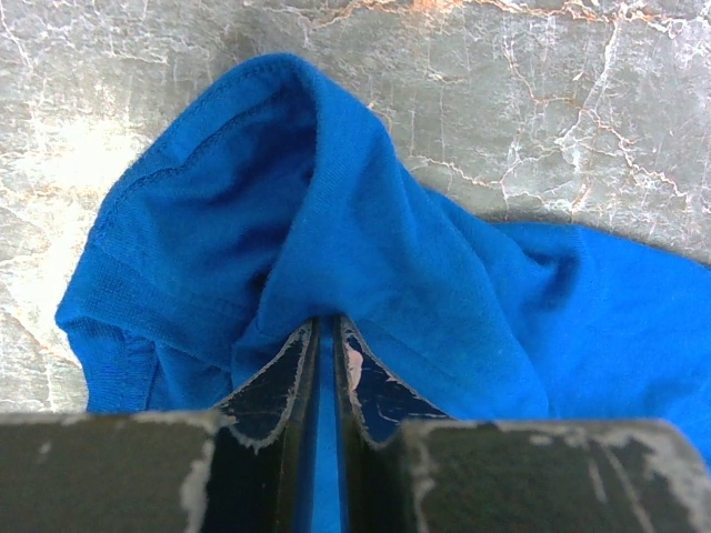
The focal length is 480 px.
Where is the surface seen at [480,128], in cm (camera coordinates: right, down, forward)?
(3.8, -4.2, 14.9)

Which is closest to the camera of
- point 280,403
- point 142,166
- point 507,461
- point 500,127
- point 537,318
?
point 507,461

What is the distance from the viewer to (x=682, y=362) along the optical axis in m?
0.207

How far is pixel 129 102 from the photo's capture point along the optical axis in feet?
0.384

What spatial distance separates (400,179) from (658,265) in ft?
0.384

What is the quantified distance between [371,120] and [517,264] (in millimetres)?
73

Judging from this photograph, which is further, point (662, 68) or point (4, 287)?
point (662, 68)

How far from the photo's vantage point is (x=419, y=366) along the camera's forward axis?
0.165 m

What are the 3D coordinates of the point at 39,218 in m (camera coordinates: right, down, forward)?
(-0.081, -0.012, 0.118)

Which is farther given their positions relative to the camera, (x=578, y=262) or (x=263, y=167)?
(x=578, y=262)

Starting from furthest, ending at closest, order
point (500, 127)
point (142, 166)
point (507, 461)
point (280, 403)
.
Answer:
1. point (500, 127)
2. point (142, 166)
3. point (280, 403)
4. point (507, 461)

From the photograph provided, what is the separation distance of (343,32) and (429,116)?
34 millimetres

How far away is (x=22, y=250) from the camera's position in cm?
11.9

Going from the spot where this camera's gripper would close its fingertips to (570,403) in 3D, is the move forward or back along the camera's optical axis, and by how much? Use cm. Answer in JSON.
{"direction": "forward", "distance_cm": 4.6}

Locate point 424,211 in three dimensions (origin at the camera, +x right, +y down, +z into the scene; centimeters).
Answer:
(2.0, -1.6, 13.8)

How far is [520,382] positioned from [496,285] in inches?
1.54

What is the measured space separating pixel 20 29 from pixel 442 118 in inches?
4.34

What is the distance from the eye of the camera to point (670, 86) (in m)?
0.166

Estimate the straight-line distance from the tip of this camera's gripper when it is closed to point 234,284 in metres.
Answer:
0.032

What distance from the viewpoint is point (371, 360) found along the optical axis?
106 millimetres

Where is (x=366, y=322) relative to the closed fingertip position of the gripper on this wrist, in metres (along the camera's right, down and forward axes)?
(0.013, -0.001, 0.003)

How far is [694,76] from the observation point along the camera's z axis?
16.8cm

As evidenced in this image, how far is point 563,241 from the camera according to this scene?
16.4 centimetres

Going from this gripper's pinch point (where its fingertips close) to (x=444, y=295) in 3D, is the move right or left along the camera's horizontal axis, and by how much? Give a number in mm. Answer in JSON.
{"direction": "right", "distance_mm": 37}

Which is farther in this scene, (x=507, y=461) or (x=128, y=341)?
(x=128, y=341)

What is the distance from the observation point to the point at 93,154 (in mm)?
118

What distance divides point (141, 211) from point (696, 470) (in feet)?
0.385
